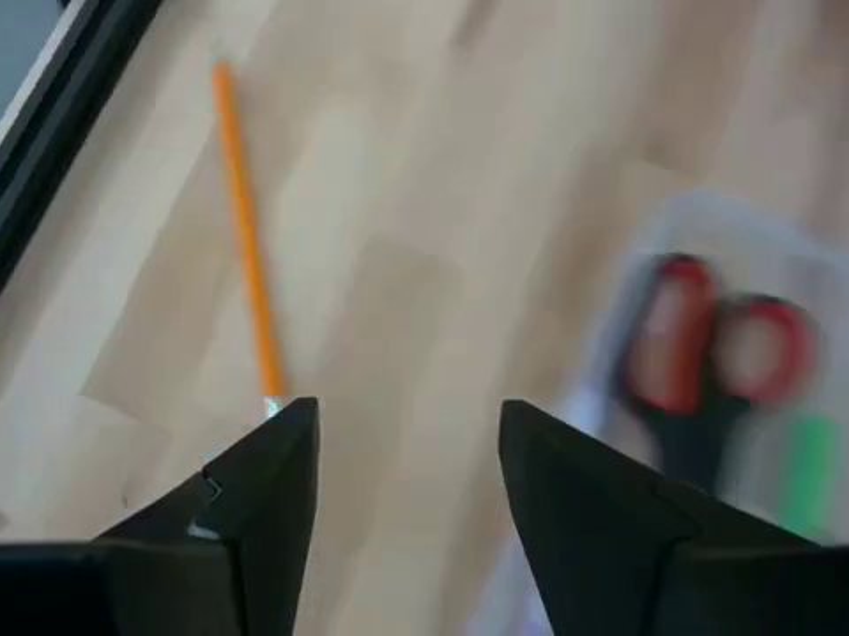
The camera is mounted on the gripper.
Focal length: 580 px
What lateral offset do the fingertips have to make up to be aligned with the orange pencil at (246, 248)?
6.0 cm to the left
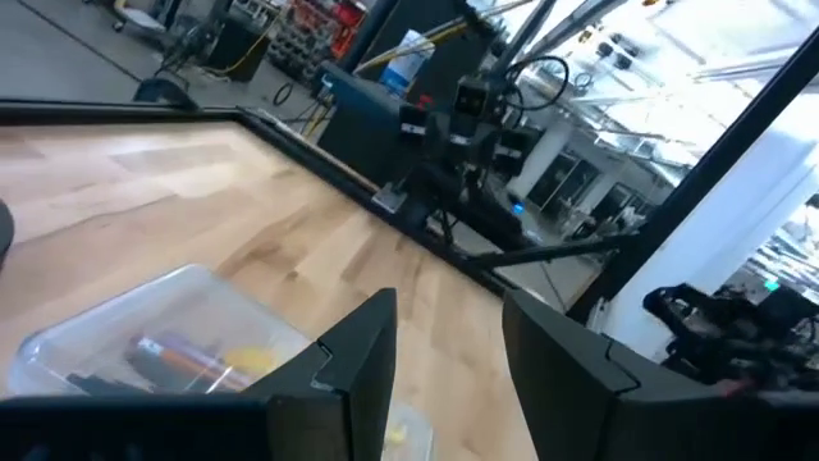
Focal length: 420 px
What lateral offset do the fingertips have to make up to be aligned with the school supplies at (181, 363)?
16.4 cm to the left
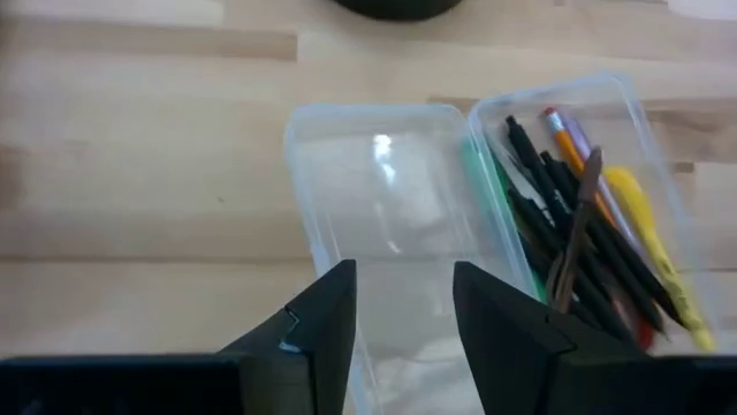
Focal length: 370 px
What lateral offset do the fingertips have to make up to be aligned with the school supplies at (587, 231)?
14.3 cm to the right
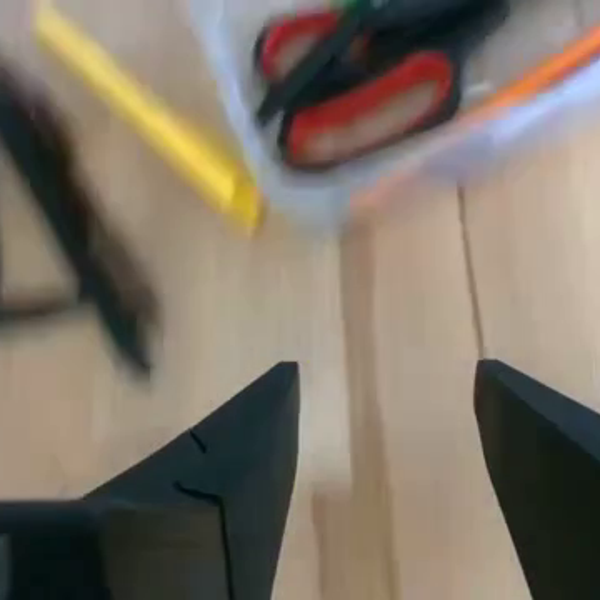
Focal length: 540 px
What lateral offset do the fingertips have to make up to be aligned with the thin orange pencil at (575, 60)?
7.3 cm to the right
